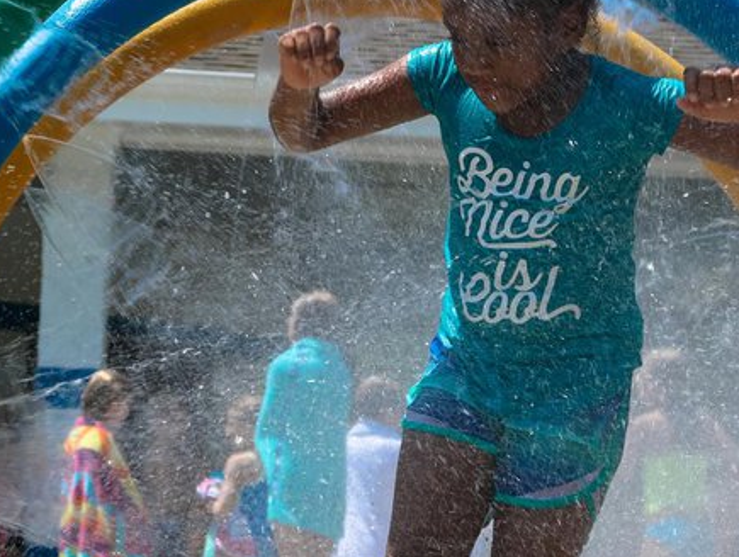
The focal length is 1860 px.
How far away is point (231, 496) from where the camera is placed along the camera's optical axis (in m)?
3.54

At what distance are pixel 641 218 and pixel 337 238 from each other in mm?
569

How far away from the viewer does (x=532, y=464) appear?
313 cm

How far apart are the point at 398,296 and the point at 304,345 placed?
20cm

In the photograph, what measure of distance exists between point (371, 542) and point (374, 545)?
0.01 m

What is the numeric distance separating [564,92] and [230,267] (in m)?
0.72

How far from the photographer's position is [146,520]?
138 inches

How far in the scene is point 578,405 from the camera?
10.3ft

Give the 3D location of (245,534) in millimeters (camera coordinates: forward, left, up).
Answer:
(3633, 241, -496)

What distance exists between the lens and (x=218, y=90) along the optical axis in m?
6.17

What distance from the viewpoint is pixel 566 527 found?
10.3 ft

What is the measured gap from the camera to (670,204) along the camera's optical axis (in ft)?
11.5

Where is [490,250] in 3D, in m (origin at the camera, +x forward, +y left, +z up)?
(3.17, -0.21, 0.05)

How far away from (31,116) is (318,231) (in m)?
0.57

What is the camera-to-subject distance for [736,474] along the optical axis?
356 centimetres

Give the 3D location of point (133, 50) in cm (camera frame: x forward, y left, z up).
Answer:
(393, 50, 48)

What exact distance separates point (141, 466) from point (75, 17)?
0.90m

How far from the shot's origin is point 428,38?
3493mm
